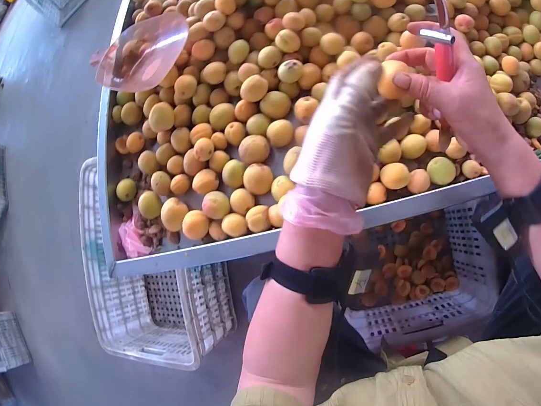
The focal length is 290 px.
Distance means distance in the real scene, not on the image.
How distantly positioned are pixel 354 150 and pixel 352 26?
32.6 cm

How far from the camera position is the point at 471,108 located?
19.4 cm

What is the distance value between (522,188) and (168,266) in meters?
0.46

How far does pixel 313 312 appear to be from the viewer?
25.5cm

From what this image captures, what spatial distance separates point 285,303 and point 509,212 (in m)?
0.23

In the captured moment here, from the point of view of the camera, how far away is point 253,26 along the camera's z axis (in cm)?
44.7

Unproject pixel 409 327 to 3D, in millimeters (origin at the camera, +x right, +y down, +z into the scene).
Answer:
(285, 281, 548)

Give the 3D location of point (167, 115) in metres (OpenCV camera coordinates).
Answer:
(-0.176, -0.135, 0.445)

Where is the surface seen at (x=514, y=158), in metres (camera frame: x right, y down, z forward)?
(0.215, -0.038, 0.193)

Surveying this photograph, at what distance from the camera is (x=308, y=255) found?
0.24 m

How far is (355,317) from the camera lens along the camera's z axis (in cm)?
69.6

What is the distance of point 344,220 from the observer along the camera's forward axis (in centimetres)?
23.7

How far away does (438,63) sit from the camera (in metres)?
0.21

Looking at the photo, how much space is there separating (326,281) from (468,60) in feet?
0.79

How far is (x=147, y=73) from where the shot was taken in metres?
0.46

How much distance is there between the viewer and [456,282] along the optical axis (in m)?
0.67
